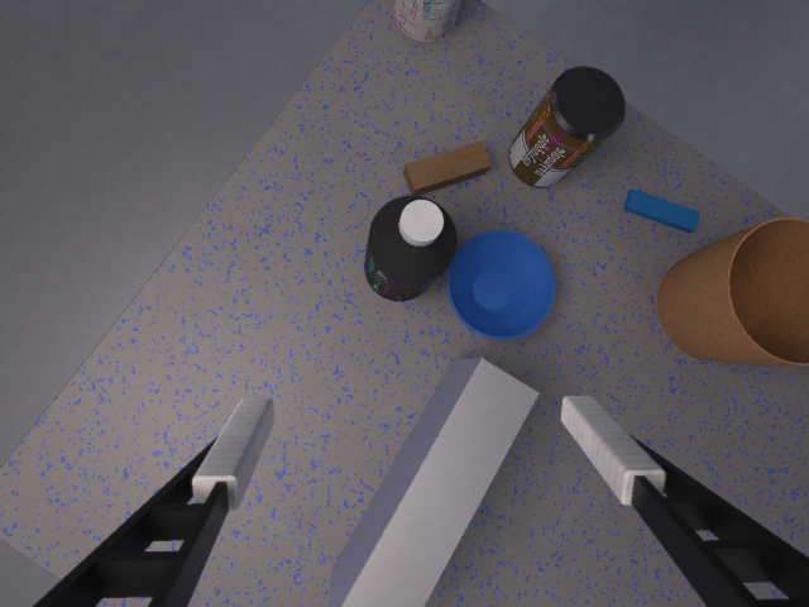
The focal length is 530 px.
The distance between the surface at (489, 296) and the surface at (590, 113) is 0.19 meters.
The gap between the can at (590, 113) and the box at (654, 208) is 0.07 meters.
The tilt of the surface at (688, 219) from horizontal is 1 degree.
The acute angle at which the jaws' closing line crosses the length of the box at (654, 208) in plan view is 18 degrees.
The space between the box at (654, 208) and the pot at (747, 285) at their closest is 0.02 meters.
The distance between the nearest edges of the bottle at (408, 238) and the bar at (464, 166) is 0.04 meters.
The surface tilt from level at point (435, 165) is 0 degrees.
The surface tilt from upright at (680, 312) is 4 degrees.
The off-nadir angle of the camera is 10 degrees.
